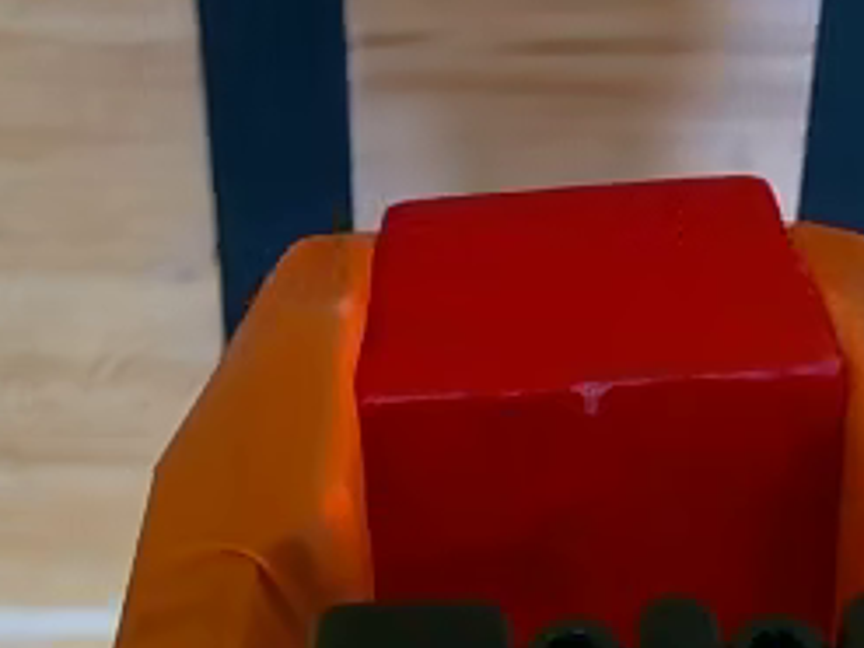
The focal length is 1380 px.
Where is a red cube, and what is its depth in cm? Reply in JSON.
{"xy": [589, 376], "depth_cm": 11.2}
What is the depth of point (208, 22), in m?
0.182
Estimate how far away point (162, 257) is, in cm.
19.6
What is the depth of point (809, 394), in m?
0.111
